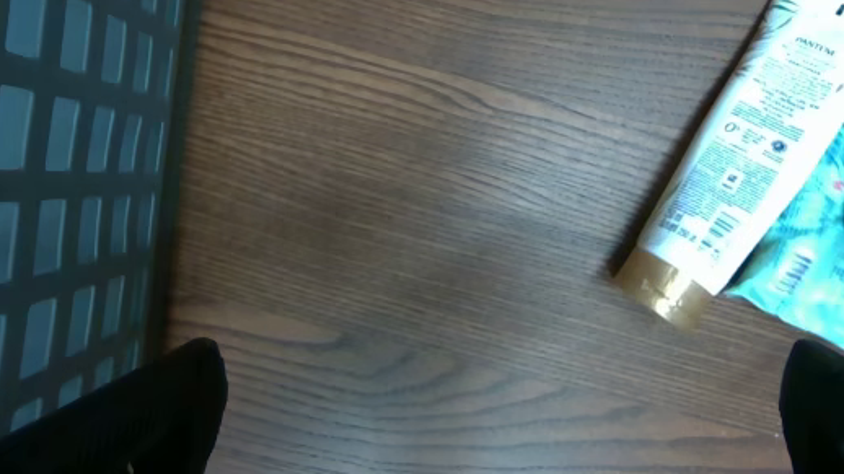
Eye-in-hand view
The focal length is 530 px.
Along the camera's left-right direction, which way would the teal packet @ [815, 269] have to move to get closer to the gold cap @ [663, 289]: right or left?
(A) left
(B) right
(A) left
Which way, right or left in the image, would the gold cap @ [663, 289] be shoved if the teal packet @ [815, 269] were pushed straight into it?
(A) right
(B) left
(B) left
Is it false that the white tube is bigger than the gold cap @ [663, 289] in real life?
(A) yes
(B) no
(B) no
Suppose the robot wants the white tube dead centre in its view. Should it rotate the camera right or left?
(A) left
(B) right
(B) right
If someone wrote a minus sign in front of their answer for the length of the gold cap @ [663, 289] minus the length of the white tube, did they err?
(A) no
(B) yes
(A) no
